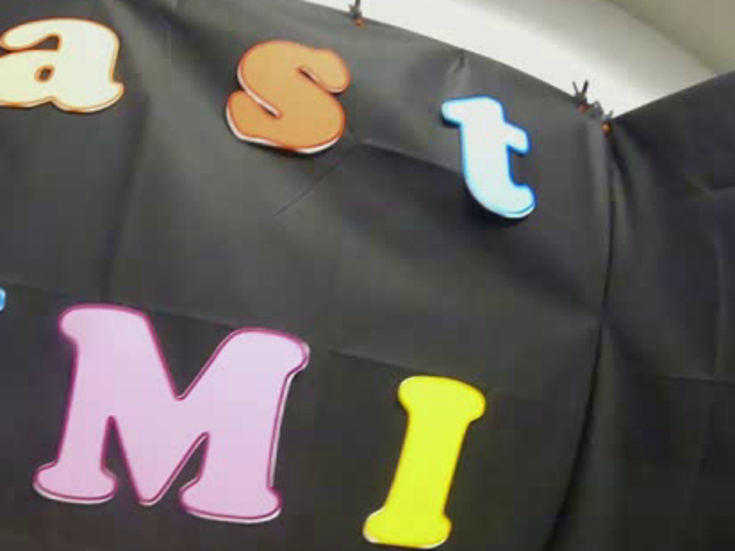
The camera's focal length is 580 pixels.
Work out how far the spot at (x=564, y=346) is from the camera's viewpoint. I need it in metres. Just the number.
Answer:
1.030
closest to cam between the spot at (x=99, y=45) and the spot at (x=537, y=255)?
Answer:
spot at (x=99, y=45)
Guess how far the spot at (x=184, y=293) is from the lens. I need it in metres. Just the number.
Answer:
0.770
Estimate the distance between the camera and the spot at (x=493, y=387). I need it in metres. Just the number.
Answer:
0.945
Give me the range from the camera to the spot at (x=471, y=550). I need it in metres. Just the number.
Answer:
0.876
How far does the spot at (x=304, y=398) lie from the point of view of this shot (metres)? Just the number.
Answer:
0.804
